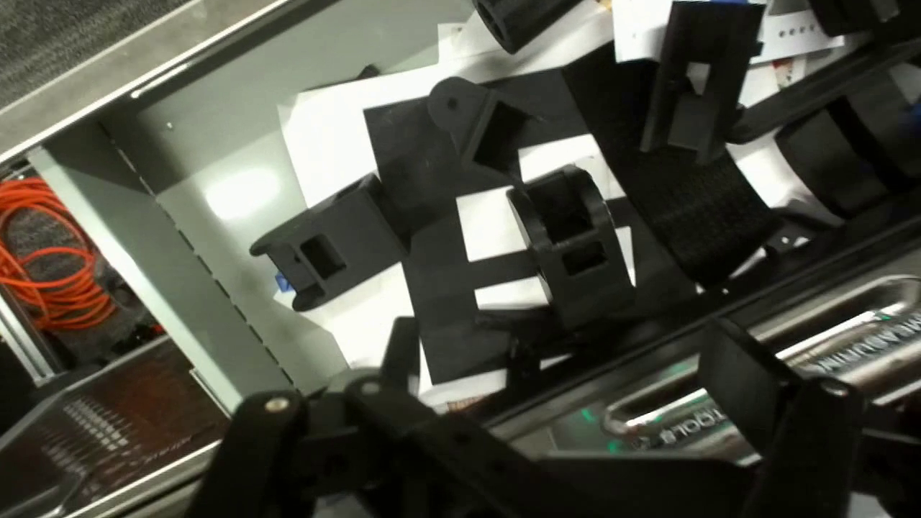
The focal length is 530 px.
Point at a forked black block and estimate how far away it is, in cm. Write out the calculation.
Location: (359, 237)
Opposite edges: (309, 208), (354, 286)
Apparent span = √((354 - 309)² + (286 - 208)²) = 90 px
Physical span ≈ 4.8 cm
Depth = focal length · physical span / apparent span = 530 · 4.8 / 90 = 28.3 cm
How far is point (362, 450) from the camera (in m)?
0.11
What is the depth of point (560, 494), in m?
0.08
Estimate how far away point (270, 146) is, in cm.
30.2
